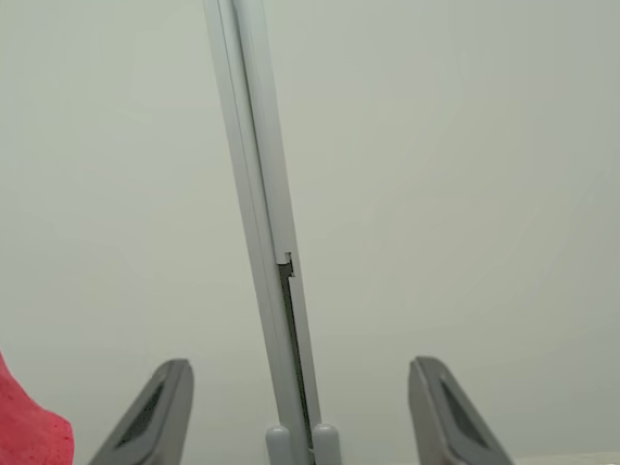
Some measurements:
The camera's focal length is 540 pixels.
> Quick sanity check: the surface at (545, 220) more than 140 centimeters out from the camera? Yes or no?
no
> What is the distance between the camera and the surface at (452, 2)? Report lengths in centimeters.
Roughly 63 centimeters from the viewpoint.
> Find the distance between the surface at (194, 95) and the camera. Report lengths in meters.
Roughly 0.68 meters.
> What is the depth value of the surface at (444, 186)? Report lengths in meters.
That's 0.66 meters.
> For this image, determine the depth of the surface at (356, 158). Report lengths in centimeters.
Its depth is about 67 centimeters.
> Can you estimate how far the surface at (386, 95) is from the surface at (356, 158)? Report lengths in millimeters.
Somewhere around 80 millimeters.
